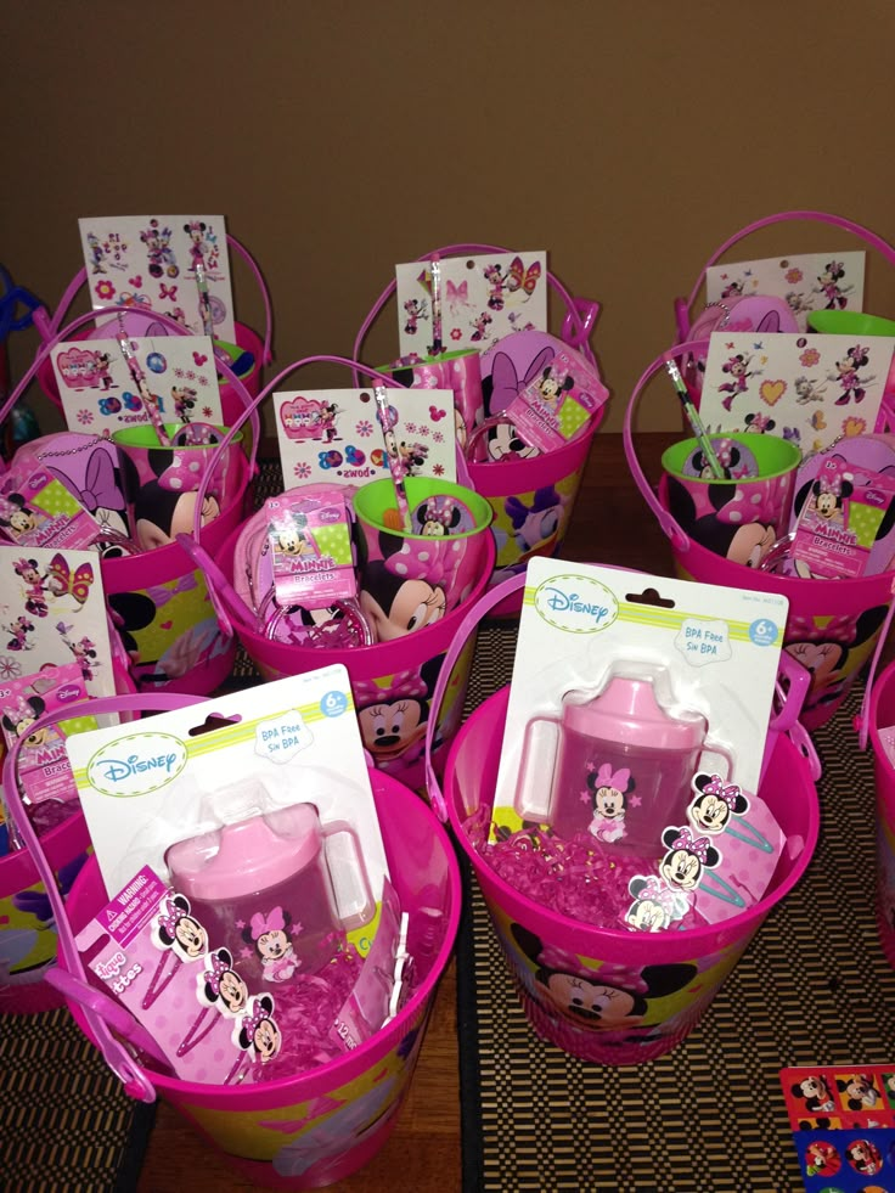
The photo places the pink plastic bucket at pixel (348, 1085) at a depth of 53.3 cm.
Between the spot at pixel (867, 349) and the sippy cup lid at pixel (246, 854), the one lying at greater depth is the spot at pixel (867, 349).
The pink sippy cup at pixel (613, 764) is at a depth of 64.0 cm.
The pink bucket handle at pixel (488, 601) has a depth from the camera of 62.7 cm.
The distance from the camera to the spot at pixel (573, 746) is 64.7 cm.
